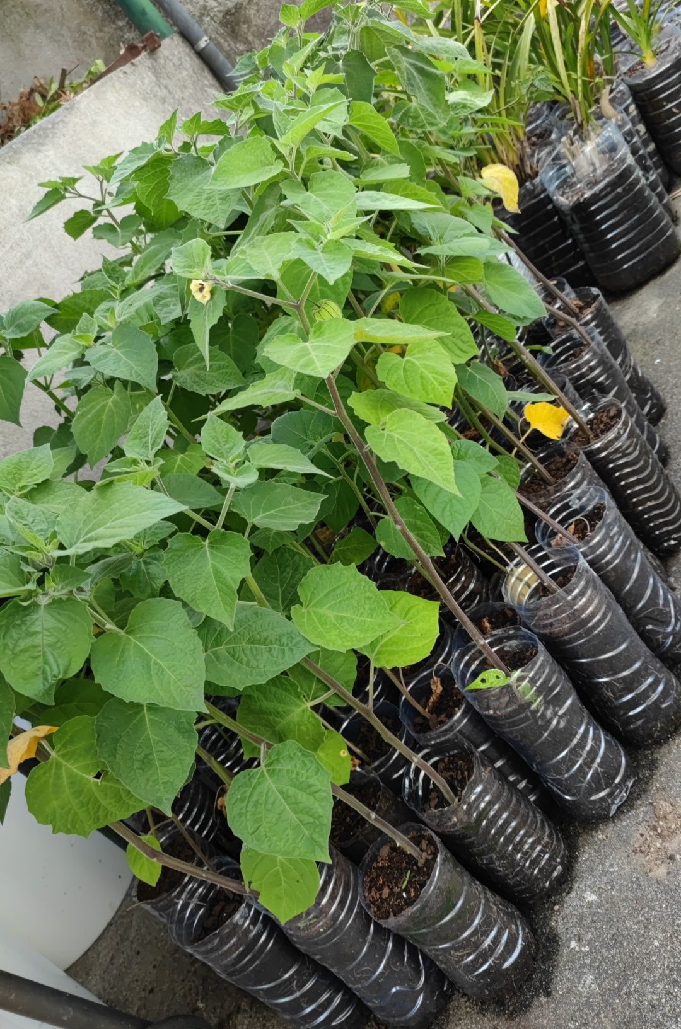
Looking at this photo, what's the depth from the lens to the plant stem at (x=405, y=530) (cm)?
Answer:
~98.0 cm.
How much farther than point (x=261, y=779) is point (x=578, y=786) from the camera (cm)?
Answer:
~25.6 cm.
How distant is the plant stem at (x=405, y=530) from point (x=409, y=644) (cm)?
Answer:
~10.1 cm.
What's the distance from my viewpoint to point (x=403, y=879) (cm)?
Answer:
~105.7 cm.
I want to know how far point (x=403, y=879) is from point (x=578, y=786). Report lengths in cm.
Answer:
~21.6 cm.
